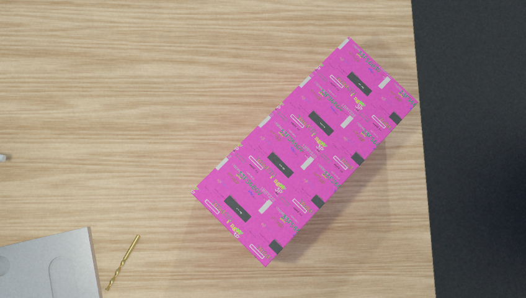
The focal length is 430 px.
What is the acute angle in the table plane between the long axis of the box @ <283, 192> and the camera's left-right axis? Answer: 46 degrees
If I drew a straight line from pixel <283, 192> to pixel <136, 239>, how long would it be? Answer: 20.9 centimetres
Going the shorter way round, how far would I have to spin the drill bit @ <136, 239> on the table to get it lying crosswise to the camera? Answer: 62 degrees
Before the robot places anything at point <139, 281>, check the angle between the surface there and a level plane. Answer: 0 degrees
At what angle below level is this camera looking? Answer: 79 degrees
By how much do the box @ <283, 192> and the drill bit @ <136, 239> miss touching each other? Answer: 8.4 centimetres
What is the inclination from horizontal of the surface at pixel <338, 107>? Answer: 0 degrees
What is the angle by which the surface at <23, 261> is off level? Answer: 0 degrees
